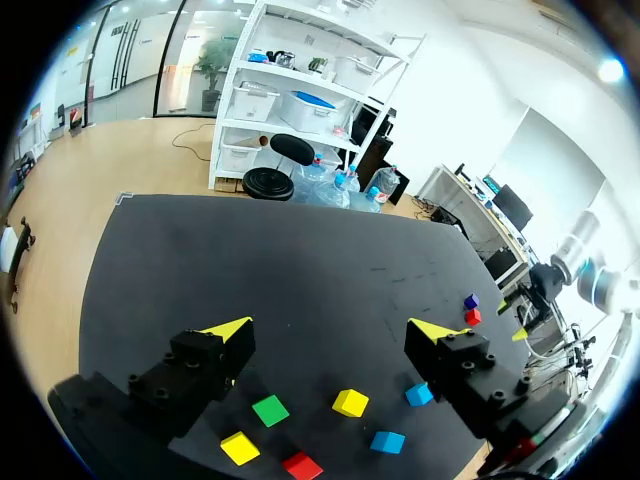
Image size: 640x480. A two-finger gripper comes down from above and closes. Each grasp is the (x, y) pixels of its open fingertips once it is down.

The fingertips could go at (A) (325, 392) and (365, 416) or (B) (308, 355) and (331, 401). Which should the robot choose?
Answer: A

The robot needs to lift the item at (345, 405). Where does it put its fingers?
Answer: [[338, 424], [354, 383]]

